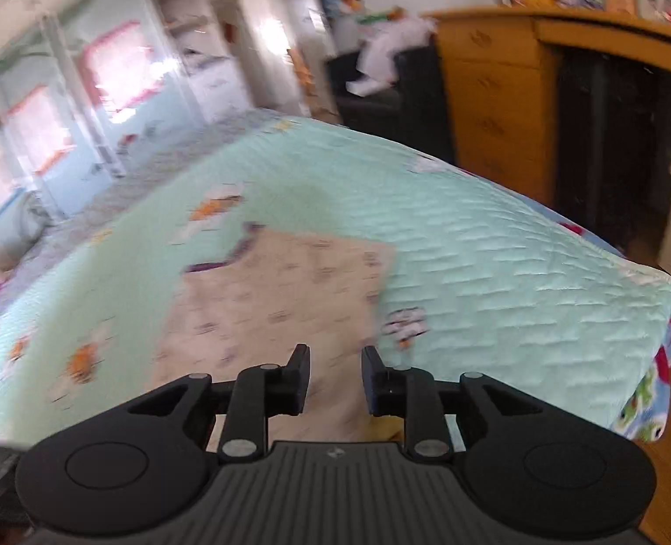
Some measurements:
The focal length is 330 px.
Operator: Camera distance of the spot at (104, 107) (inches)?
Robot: ~65.2 in.
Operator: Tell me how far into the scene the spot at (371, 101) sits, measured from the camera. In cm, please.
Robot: ~129.1 cm.
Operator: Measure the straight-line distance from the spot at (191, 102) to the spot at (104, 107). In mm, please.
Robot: ~675 mm.
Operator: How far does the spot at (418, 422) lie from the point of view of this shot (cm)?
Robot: ~6.6 cm.
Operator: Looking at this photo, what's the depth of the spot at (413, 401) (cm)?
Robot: ~7.6 cm.
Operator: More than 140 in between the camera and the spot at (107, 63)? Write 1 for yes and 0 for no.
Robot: 0
